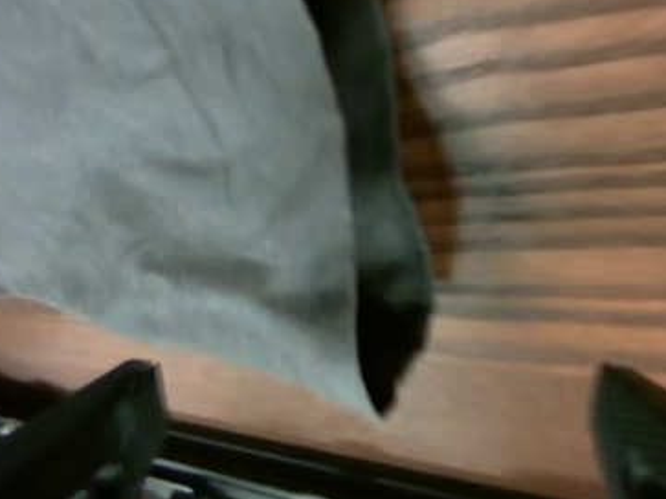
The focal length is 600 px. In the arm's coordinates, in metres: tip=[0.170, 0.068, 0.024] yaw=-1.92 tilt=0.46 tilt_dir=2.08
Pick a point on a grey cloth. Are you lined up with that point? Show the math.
Grey cloth: at (72, 138)
Where the gripper would land: (437, 217)
Gap right in the picture ≈ -0.090 m
Gap up in the picture ≈ -0.002 m
Picture right, in the arm's axes = (cos(yaw), sin(yaw)) = (cos(-1.92), sin(-1.92)) = (-0.342, -0.940)
Picture up, in the arm's axes = (-sin(yaw), cos(yaw)) = (0.940, -0.342)
Move = gap right × picture right + gap up × picture up = -0.090 × (-0.342, -0.940) + (-0.002) × (0.940, -0.342) = (0.029, 0.085) m
New position = tip + move = (0.170, 0.068) + (0.029, 0.085) = (0.199, 0.153) m
Length of the move = √(0.029² + 0.085²) = 0.090 m
Lined up (within 0.02 m)? 0.090 ≥ 0.02, so no
